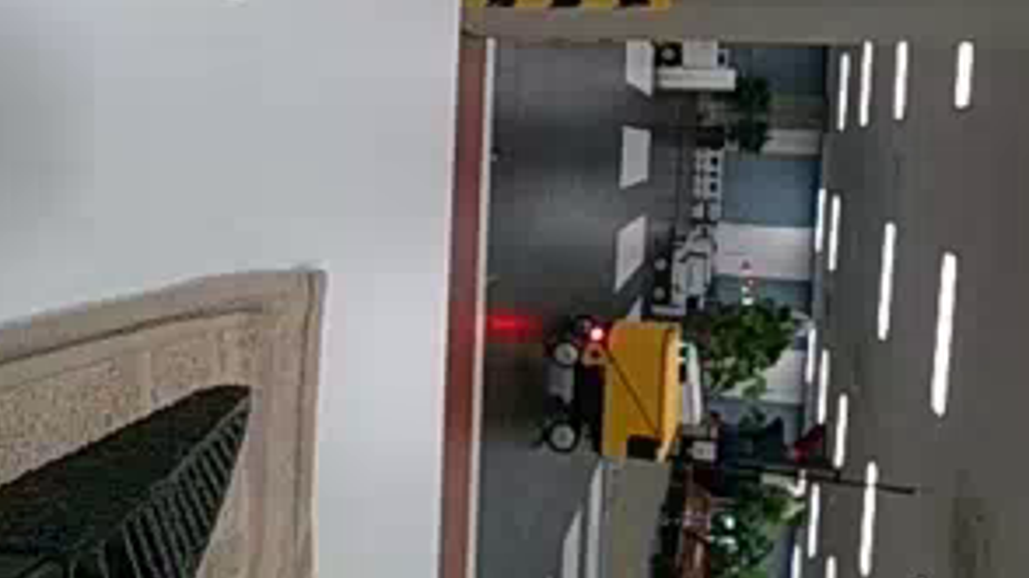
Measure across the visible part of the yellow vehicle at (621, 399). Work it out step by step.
Physical span ~ 77.4 cm
Endpoints: (617, 458), (628, 322)
Span in pixels = sqrt((628 - 617)**2 + (458 - 322)**2) = 136 px
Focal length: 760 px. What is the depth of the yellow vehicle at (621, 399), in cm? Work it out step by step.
Distance from the camera = focal length * physical span / span in pixels = 760 * 77.4 / 136 = 432.5 cm
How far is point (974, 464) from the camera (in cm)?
518.9
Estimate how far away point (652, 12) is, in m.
2.20
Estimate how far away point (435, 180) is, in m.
0.51
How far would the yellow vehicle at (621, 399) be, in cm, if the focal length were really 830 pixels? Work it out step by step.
Distance from the camera = focal length * physical span / span in pixels = 830 * 77.4 / 136 = 472.4 cm
